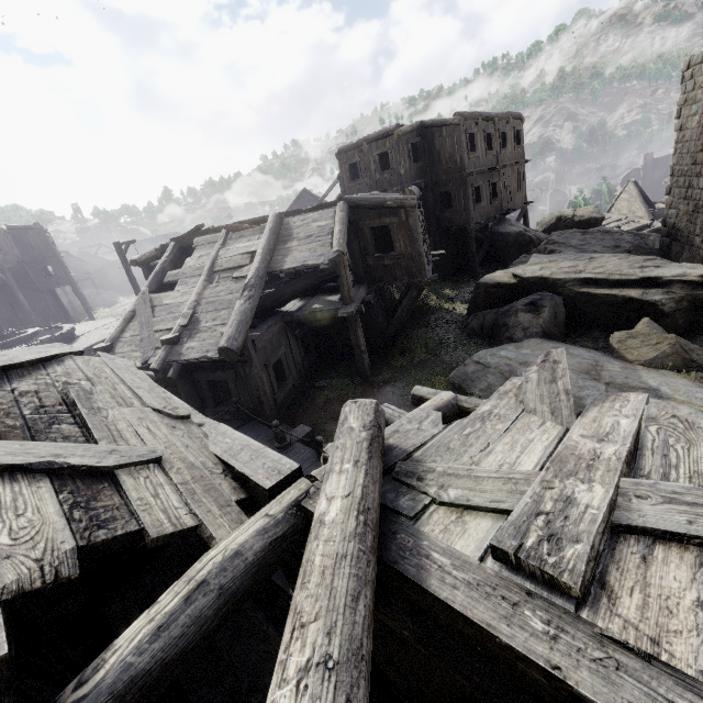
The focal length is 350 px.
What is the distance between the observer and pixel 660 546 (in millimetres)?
2146

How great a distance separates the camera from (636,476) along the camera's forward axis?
2758 mm

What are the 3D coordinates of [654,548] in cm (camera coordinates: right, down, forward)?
(184, 120, 213)

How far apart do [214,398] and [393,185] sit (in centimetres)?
1559

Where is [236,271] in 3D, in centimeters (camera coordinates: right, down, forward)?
(-366, -254, 1120)

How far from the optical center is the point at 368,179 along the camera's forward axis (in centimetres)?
2077

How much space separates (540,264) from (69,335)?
25.1 meters

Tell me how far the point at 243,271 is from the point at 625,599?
36.5 ft

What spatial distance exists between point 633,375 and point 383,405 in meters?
7.51

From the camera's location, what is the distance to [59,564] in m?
2.15

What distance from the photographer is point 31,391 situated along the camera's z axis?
3.96 metres

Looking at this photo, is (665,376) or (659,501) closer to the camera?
(659,501)

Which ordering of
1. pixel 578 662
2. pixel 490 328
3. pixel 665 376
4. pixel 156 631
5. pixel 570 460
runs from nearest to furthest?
pixel 578 662 < pixel 156 631 < pixel 570 460 < pixel 665 376 < pixel 490 328

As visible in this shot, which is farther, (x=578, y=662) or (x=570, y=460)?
(x=570, y=460)

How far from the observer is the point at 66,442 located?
10.8ft

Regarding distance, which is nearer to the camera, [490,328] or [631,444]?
[631,444]

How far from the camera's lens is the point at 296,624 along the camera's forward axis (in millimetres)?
1682

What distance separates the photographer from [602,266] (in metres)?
12.4

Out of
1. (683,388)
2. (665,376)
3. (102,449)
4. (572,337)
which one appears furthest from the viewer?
(572,337)

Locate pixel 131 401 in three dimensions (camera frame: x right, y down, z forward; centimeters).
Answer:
(-282, 64, 450)

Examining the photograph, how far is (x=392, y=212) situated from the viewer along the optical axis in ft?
38.8

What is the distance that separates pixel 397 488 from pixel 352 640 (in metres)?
1.29

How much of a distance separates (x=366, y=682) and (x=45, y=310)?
42.0 meters
